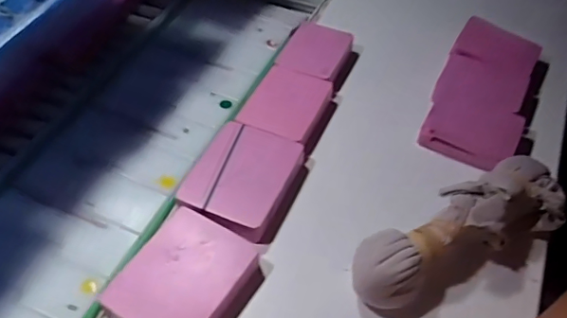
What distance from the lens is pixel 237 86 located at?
48.8 cm

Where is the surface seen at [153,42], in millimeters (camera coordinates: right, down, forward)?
(-123, -110, 517)

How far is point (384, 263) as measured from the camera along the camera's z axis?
341 mm

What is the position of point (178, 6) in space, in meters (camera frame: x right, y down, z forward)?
(-0.106, -0.155, 0.557)

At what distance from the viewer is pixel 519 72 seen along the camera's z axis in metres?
0.482

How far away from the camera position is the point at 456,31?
2.094 ft

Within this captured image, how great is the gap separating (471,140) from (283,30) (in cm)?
20.8

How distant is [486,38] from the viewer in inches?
19.45

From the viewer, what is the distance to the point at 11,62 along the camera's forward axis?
0.465 metres

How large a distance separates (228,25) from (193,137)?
5.83 inches

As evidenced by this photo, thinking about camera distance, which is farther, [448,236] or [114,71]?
[114,71]

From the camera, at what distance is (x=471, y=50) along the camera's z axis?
1.591 feet

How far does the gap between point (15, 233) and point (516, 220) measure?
0.347 meters

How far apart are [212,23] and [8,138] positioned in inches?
8.47

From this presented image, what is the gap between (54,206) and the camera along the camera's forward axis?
40.2 centimetres

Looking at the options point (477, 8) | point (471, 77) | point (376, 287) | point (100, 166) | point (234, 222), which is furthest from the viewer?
point (477, 8)

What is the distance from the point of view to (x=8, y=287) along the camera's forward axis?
36.1 cm

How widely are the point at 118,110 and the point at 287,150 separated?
0.150m

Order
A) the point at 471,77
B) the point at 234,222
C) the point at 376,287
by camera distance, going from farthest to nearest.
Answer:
the point at 471,77, the point at 234,222, the point at 376,287

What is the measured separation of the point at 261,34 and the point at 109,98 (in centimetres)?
15.6

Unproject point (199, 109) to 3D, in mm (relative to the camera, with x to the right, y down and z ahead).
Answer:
(-72, -42, 469)

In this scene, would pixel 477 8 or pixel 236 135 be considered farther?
pixel 477 8
